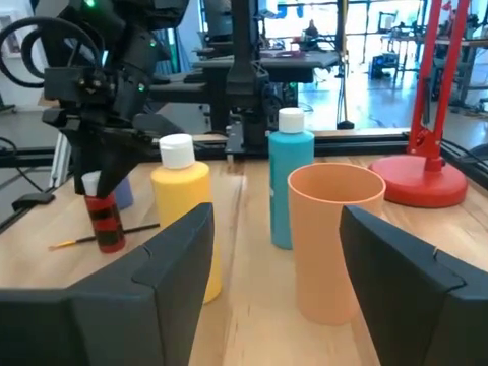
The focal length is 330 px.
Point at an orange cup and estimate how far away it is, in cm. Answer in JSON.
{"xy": [329, 186], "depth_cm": 29.4}
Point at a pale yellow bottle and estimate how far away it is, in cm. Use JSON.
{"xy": [180, 178], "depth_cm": 26.6}
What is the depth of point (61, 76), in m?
0.325
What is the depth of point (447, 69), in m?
0.456
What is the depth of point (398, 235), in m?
0.082
